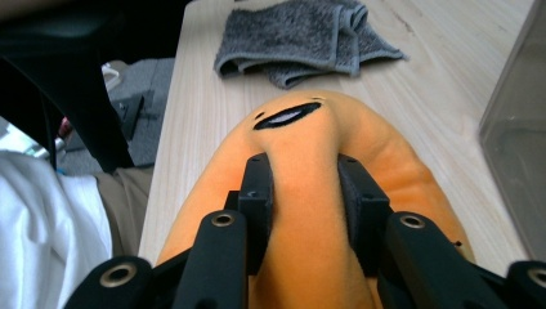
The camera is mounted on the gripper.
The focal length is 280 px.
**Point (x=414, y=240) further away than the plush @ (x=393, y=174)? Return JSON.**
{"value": false}

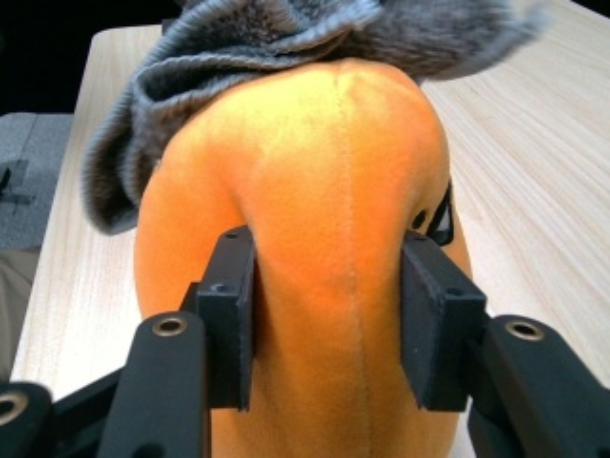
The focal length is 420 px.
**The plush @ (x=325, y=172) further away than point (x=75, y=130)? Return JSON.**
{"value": false}

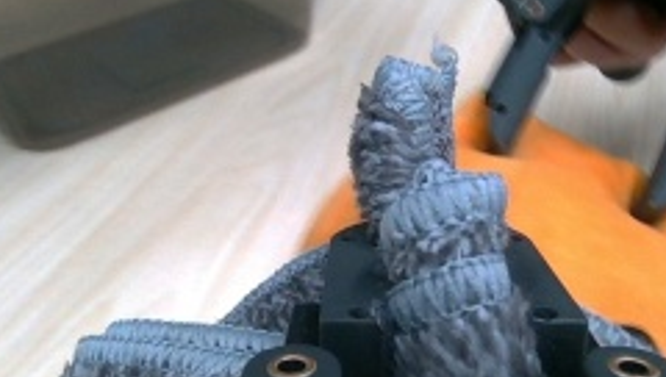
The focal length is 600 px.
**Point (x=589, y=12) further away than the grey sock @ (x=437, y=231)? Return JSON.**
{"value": true}

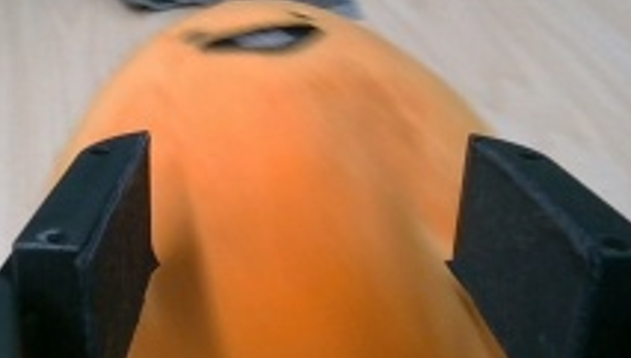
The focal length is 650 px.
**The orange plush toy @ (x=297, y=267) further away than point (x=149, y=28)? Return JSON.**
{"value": false}

